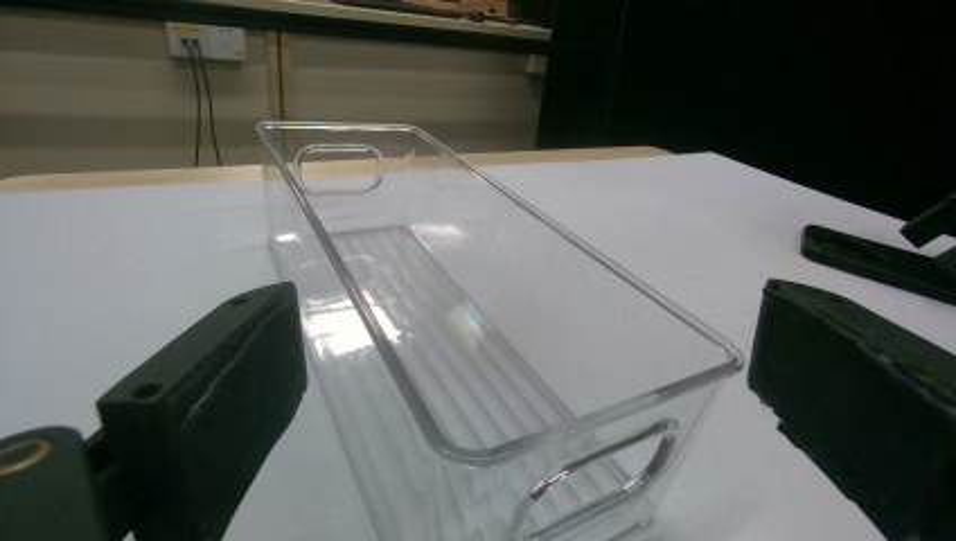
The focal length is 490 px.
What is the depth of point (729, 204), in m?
0.517
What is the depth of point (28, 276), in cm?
25.6
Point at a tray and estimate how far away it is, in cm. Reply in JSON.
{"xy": [519, 377], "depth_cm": 23.1}
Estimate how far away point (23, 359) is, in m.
0.208
